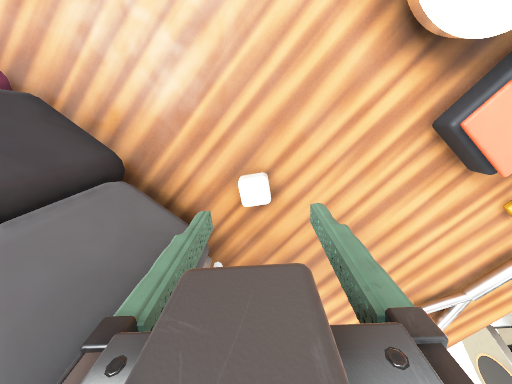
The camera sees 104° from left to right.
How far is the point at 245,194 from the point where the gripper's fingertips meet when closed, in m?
0.037

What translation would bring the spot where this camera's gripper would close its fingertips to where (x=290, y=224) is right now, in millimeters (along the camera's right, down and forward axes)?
(36, 17, 63)

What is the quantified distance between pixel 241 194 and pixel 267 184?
0.090ft

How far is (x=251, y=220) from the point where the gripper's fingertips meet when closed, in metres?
0.065

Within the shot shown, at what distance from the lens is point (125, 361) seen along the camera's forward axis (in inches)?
2.00

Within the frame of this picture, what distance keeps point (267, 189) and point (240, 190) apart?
0.026 meters

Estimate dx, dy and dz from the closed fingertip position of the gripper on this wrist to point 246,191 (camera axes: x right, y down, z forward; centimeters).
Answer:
(-1.3, -2.1, 2.8)

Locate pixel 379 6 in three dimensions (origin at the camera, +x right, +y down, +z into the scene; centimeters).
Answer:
(10.0, -15.1, 16.4)

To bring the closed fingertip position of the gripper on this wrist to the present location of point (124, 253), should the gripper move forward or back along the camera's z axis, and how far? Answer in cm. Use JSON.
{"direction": "back", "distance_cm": 3.5}

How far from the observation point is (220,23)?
0.171 metres

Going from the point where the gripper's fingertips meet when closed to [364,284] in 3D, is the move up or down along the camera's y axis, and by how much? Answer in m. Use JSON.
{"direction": "down", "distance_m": 0.017}

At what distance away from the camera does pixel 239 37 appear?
0.569 ft

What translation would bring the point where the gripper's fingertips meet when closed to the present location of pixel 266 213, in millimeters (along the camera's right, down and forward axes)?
(8, 4, 60)

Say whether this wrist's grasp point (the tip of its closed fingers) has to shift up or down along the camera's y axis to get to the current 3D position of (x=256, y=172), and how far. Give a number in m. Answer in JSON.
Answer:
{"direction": "up", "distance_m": 0.041}

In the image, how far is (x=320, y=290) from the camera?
0.261 m

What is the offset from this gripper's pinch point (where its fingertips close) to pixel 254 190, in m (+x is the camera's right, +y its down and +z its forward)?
(-0.005, -0.022, 0.028)

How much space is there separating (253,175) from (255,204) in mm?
29

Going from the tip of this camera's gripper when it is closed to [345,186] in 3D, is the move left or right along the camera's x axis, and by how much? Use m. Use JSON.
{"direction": "right", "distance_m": 0.091}

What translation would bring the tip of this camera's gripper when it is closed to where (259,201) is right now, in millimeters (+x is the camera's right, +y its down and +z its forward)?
(0, -11, 31)

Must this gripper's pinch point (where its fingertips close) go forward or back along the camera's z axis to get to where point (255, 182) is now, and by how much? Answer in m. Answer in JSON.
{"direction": "forward", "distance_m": 0.025}
